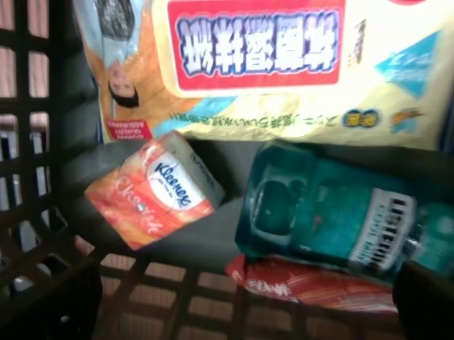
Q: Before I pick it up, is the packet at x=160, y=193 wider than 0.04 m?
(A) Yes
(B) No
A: A
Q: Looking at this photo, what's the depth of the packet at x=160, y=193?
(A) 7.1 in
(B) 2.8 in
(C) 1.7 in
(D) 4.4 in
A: A
